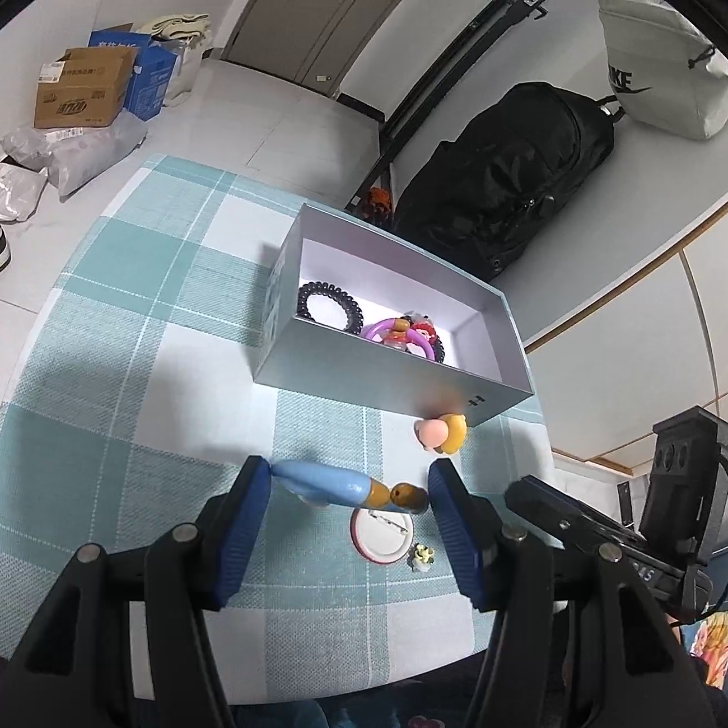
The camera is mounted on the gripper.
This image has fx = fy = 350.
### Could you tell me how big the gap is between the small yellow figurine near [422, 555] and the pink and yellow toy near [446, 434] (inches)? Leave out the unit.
3

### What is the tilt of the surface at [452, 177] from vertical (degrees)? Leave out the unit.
3

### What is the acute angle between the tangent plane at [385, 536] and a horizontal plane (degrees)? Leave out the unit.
1

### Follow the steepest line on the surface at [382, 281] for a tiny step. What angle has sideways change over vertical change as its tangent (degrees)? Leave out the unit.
6

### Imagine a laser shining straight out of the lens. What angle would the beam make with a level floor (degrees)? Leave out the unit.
46

